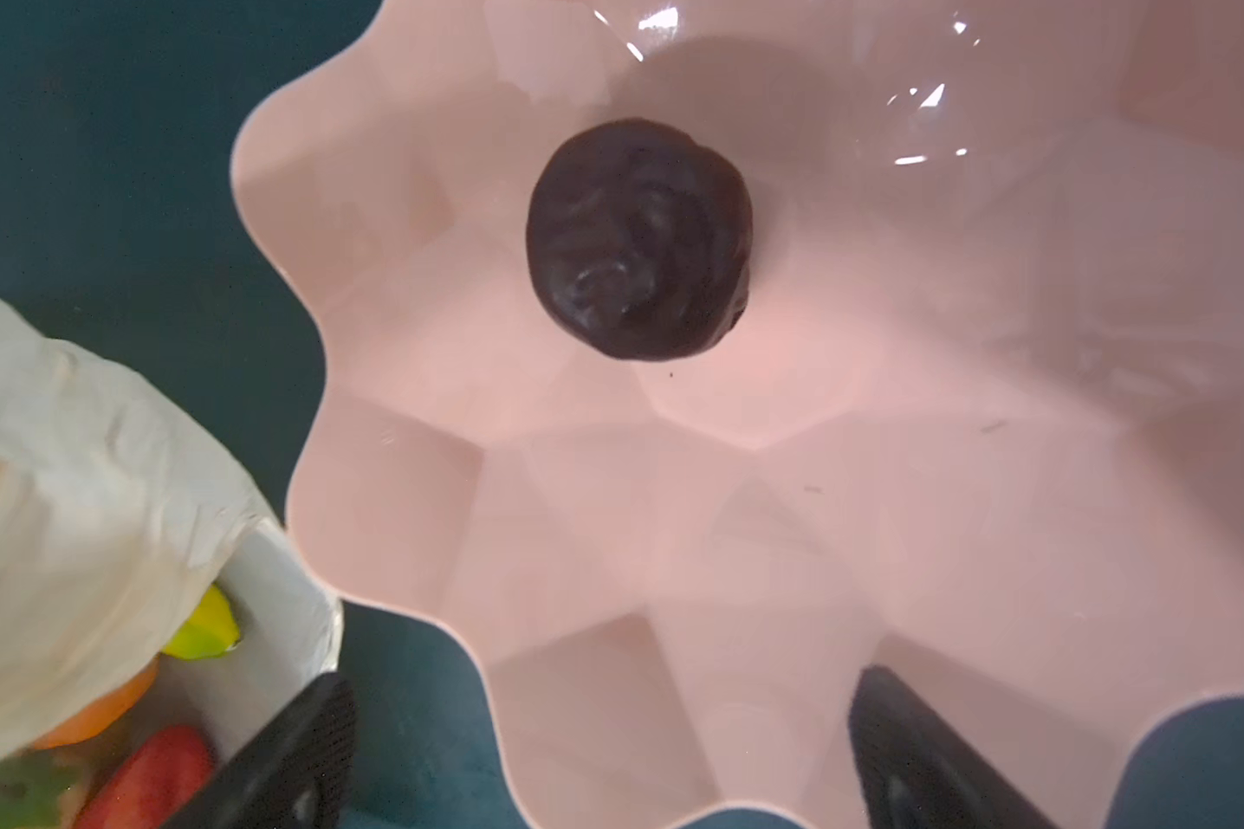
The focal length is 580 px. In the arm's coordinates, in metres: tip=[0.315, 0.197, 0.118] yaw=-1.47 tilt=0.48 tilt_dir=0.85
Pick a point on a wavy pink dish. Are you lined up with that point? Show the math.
Wavy pink dish: pixel (1022, 463)
Spot straight below the gripper: (668, 546)
Offset right in the image: about 0.083 m
Offset up in the image: about 0.028 m
Image right, in the arm's axes = (cos(yaw), sin(yaw)) = (cos(-1.47), sin(-1.47)) = (0.101, -0.995)
Image up, in the arm's axes = (-sin(yaw), cos(yaw)) = (0.995, 0.101)
Move = offset right * image right + offset up * image up = 0.083 * (0.101, -0.995) + 0.028 * (0.995, 0.101) = (0.036, -0.080) m
Goal = tip + move = (0.315, 0.197) + (0.036, -0.080) = (0.351, 0.117) m
Length of the move = sqrt(0.036^2 + (-0.080)^2) = 0.088 m
Lined up (within 0.02 m)? 0.088 >= 0.02, so no
